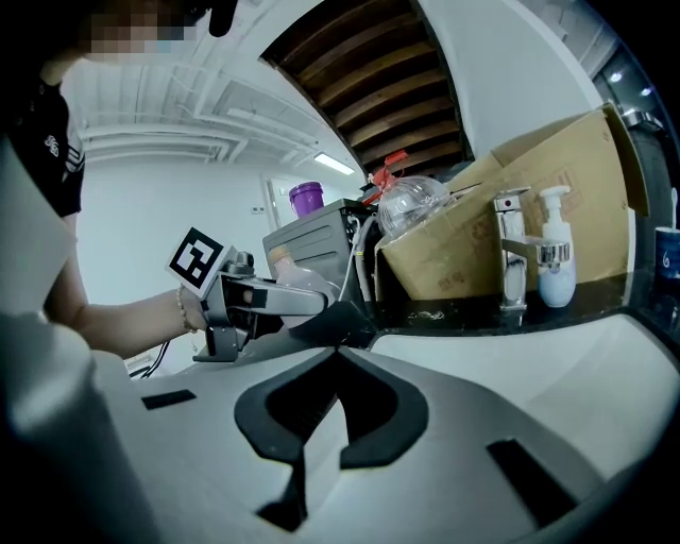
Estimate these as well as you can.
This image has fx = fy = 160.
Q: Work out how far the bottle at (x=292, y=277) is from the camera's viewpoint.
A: 20cm, roughly.
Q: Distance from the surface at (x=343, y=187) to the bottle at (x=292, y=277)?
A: My estimate is 415cm.
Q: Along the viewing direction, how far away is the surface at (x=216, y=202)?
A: Estimated at 162cm.
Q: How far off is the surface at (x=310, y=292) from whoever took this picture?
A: About 17cm.
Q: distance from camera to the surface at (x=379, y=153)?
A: Somewhere near 170cm.
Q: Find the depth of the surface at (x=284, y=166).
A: Looks like 247cm.
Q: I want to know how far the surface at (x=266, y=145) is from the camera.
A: It's 198cm away.
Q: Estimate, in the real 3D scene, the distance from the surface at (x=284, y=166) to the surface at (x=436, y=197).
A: Around 291cm.
